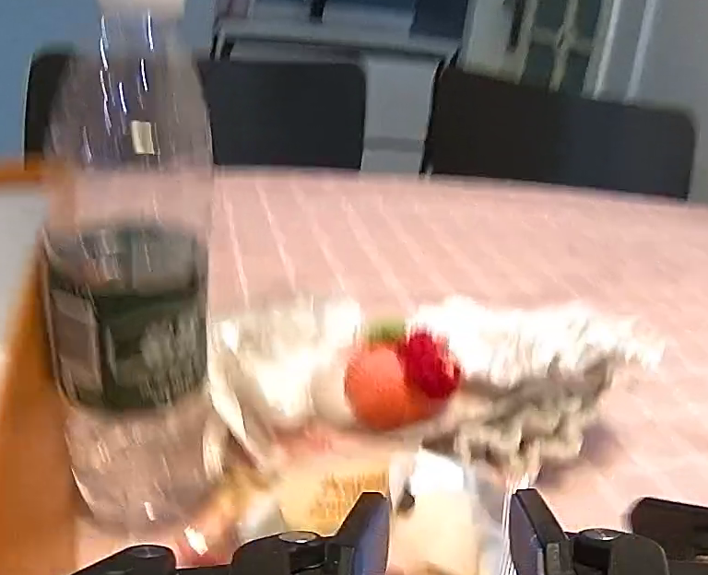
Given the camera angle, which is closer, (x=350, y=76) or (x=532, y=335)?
(x=532, y=335)

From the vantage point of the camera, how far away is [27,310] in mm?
211

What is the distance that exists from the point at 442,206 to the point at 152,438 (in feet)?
1.734

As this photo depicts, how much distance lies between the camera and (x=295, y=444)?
0.909 ft

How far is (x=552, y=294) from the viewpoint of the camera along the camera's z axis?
1.813 feet

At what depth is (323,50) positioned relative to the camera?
6.758 feet

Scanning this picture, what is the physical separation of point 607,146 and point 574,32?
3.092 ft

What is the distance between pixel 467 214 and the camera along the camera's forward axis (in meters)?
0.716

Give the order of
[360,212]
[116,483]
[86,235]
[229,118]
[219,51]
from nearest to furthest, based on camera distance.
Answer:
[86,235]
[116,483]
[360,212]
[229,118]
[219,51]

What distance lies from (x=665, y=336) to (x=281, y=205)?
37.6 cm

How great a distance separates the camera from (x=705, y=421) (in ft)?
1.302

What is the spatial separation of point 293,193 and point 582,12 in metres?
1.316

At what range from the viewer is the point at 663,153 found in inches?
36.93

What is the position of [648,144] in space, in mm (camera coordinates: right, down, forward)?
(426, -219, 934)

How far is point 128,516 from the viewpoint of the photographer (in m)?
0.264

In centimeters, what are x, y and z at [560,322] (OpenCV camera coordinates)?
(9.4, 1.6, 30.6)

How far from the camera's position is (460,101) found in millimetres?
893

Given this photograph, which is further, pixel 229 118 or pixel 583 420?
pixel 229 118

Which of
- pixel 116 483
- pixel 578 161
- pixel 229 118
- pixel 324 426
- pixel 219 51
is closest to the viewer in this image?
pixel 116 483

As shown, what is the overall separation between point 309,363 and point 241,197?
422 millimetres

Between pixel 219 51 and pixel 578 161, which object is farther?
pixel 219 51

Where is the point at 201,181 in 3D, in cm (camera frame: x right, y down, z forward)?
(-5.3, -3.7, 23.3)

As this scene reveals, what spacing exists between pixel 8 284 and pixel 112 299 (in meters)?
0.177
